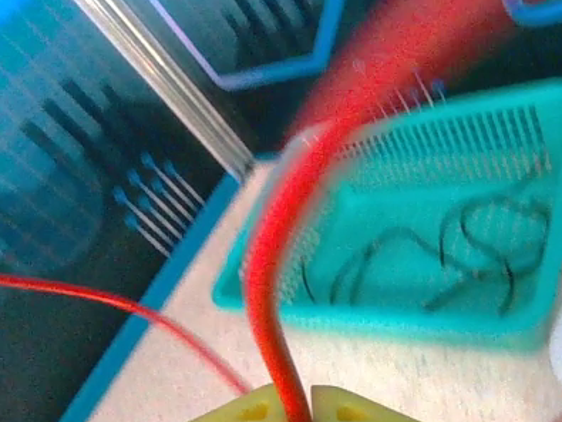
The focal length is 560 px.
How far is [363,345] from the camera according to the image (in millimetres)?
572

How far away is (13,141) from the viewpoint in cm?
75.2

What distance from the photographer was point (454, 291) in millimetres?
546

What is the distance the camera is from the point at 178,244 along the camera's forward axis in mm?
934

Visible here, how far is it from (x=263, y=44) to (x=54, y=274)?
0.43m

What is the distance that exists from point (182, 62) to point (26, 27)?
0.732 feet

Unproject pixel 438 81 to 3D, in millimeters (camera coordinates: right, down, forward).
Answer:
(186, -151, 649)

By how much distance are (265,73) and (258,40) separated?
5.8 centimetres

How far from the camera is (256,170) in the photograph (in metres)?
0.95

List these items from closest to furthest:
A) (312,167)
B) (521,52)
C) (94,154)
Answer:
(312,167)
(521,52)
(94,154)

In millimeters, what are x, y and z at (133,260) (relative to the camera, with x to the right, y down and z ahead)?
(-230, 77, 877)

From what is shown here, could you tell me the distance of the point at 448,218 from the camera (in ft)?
2.01

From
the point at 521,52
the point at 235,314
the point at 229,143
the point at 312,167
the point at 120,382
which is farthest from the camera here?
the point at 229,143

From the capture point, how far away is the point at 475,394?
46.9cm

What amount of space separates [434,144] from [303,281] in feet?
0.71

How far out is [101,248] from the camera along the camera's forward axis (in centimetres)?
84.1

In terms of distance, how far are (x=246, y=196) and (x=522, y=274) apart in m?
0.49

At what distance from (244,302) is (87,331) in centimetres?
37.4

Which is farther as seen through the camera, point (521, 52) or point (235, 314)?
point (235, 314)

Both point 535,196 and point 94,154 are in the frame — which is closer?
point 535,196

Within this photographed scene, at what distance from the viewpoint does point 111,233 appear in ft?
2.79

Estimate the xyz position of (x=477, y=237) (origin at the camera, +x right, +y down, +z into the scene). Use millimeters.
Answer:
(205, 27, 573)

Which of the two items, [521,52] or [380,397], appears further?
[521,52]
